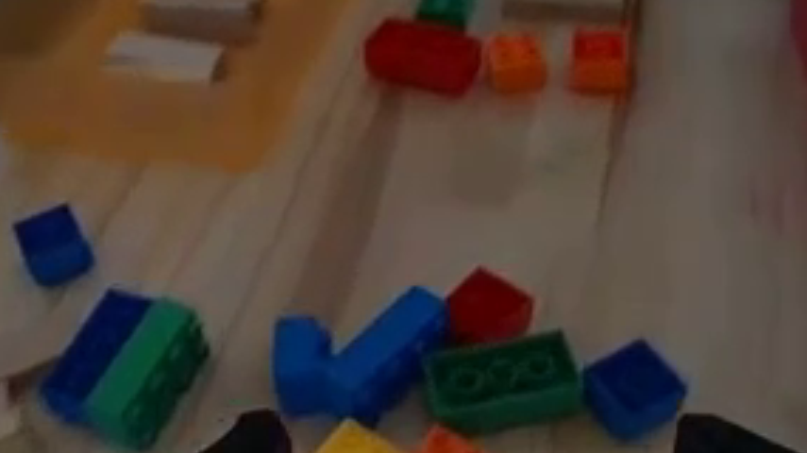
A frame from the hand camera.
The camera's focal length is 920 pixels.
- Where is the blue brick at (x=49, y=236) vertically in the frame compared to the blue block at (x=635, y=386), up or down?
1: up
2: down
- 1
- Getting the blue block at (x=635, y=386) to the blue brick at (x=49, y=236) means moving it which way on screen, right or left?
1: right
2: left
- 2
- Does the blue block at (x=635, y=386) exceed the width that fits between gripper fingers opened to 6 cm?
1: No
2: Yes
- 1
